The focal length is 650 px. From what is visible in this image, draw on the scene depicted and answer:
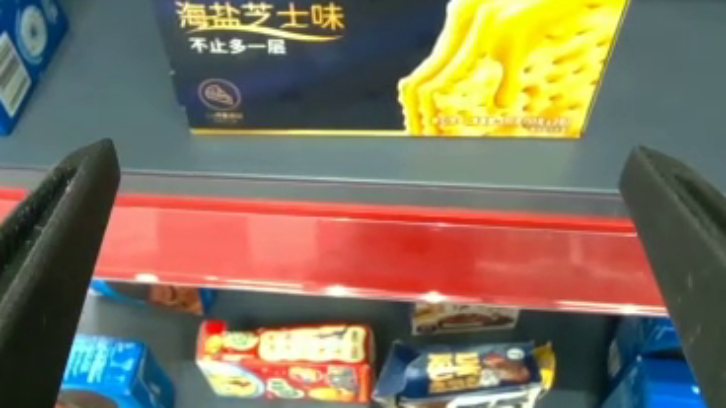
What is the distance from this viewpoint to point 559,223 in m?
0.241

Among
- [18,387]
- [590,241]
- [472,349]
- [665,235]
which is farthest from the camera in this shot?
[472,349]

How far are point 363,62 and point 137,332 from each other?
0.489 metres

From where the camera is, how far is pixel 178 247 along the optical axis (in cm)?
25.4

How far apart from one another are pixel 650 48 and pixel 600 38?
0.287ft

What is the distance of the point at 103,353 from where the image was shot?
0.528 metres

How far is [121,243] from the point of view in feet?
0.837

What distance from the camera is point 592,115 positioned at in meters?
0.269

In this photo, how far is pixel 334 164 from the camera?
0.252 meters

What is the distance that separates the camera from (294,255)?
25.2 cm

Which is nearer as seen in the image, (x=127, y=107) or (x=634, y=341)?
(x=127, y=107)

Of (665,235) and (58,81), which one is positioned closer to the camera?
(665,235)

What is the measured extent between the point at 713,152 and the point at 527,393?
0.252 metres

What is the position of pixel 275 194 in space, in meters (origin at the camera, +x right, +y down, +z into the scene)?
(-0.034, -0.004, 0.246)

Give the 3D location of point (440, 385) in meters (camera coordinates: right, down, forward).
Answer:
(0.054, 0.127, 0.457)

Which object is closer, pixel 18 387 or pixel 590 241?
pixel 18 387

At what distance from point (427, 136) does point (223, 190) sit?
8.3 cm

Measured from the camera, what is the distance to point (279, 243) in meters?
0.250

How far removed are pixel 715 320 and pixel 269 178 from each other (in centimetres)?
17.8

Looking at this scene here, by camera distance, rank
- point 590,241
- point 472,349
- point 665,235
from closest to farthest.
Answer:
point 665,235
point 590,241
point 472,349

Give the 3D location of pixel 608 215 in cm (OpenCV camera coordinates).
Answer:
(8.9, 0.4, 24.2)

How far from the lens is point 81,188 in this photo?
104 mm

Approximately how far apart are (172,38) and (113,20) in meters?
0.102
